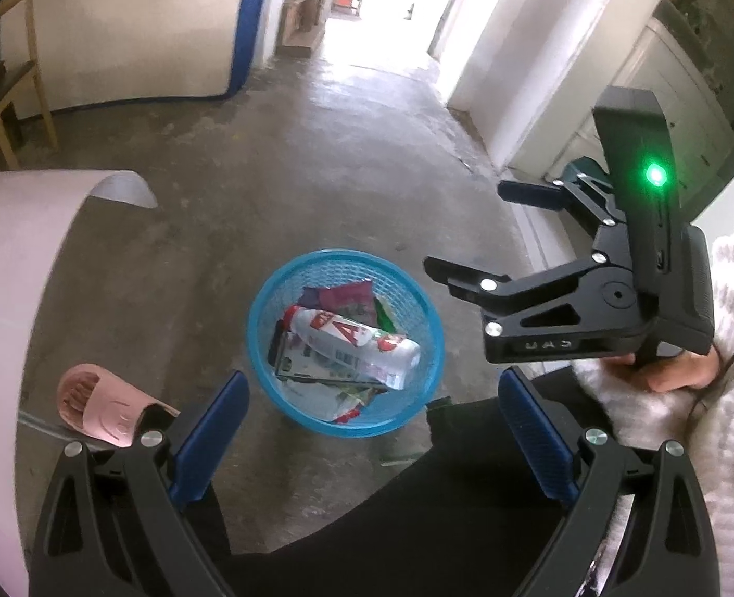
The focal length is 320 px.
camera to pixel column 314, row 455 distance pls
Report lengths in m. Roughly 0.505 m
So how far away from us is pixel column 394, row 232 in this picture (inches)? Roughly 31.2 in
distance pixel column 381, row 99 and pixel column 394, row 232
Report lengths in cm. Roughly 75.9 cm
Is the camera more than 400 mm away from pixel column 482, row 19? Yes
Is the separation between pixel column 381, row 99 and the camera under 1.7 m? Yes
